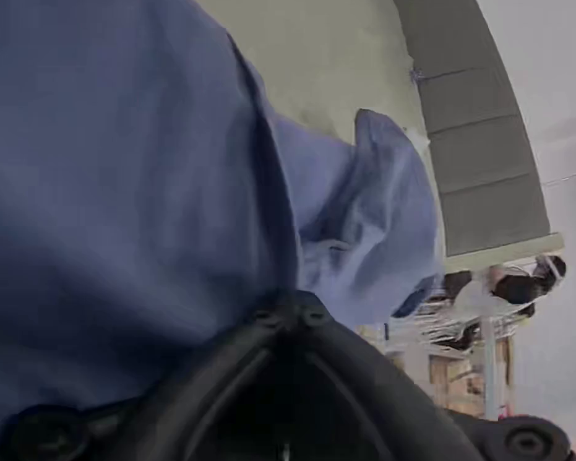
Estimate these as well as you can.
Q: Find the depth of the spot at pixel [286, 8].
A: Approx. 230 millimeters.
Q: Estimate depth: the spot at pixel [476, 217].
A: Approx. 805 millimeters.
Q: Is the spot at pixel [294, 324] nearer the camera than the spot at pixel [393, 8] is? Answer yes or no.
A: Yes.
